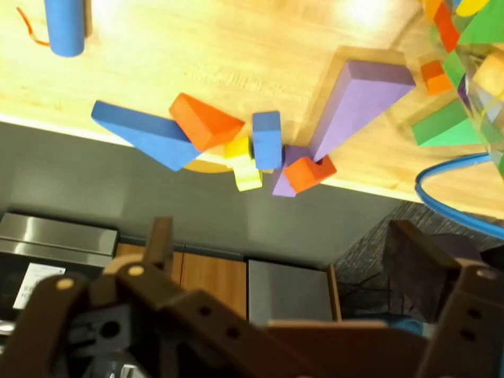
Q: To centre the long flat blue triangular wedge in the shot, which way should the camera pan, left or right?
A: left
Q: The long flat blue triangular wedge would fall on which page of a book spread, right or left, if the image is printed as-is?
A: left
